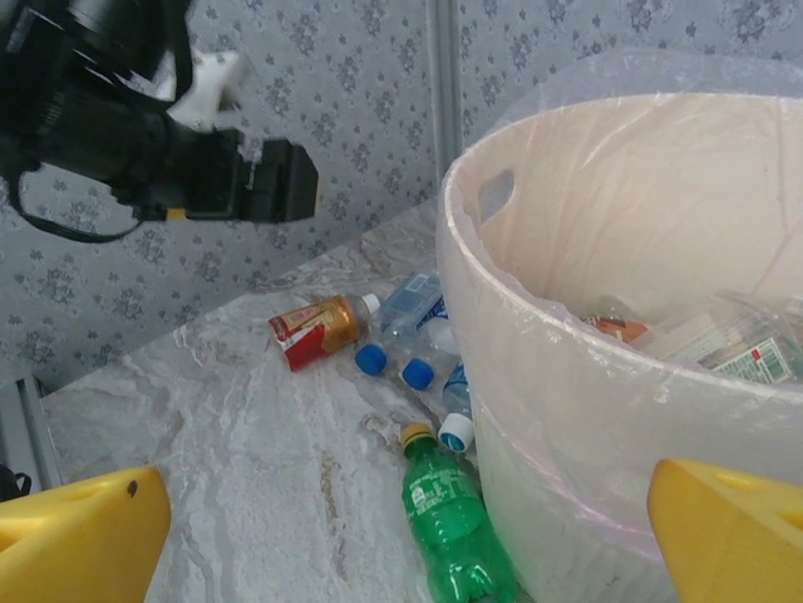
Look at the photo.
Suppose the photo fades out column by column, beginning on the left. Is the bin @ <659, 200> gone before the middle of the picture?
No.

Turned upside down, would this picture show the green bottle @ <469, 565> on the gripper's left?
Yes.

